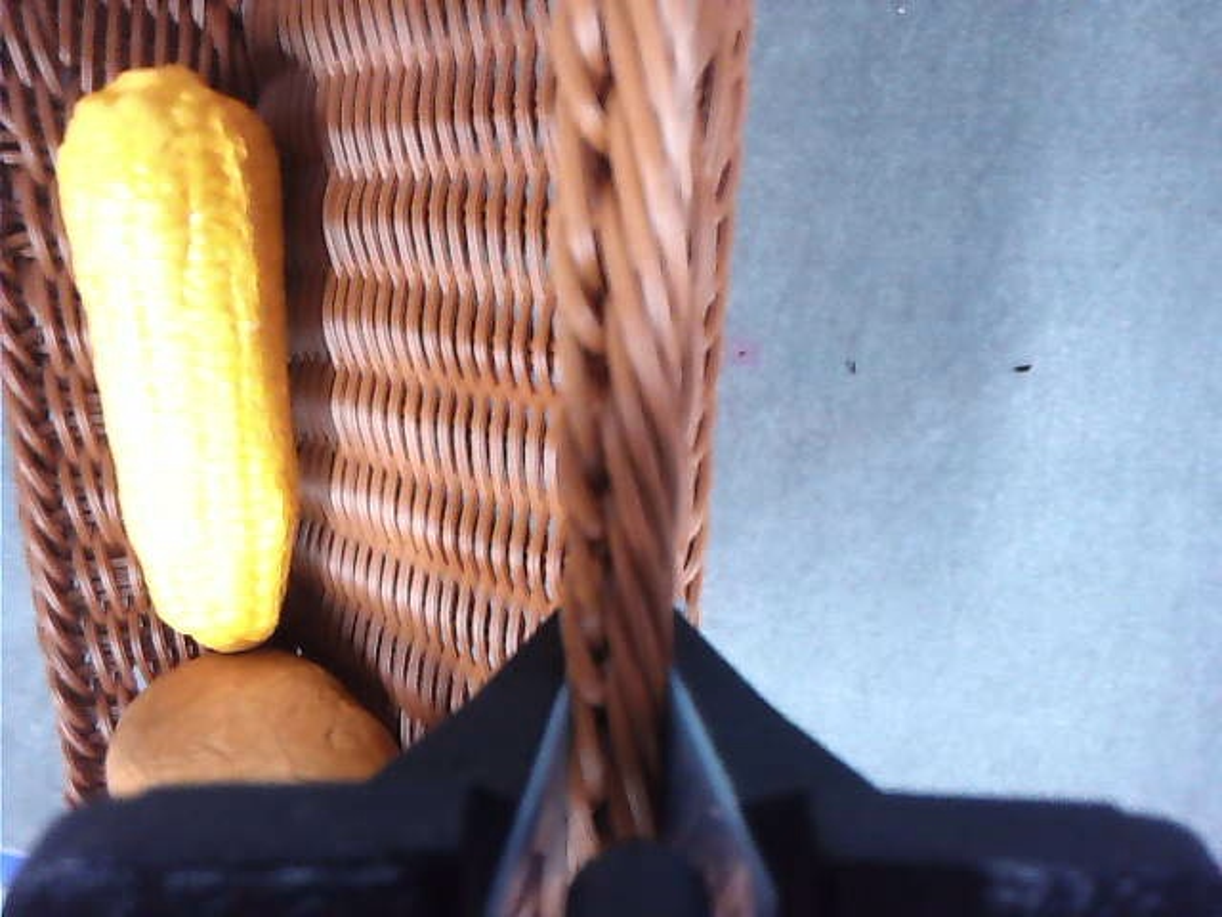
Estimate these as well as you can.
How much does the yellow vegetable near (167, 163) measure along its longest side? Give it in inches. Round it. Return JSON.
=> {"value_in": 5}
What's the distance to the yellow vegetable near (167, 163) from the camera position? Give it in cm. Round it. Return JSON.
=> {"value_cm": 19}
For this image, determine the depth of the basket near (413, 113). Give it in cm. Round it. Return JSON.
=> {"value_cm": 19}
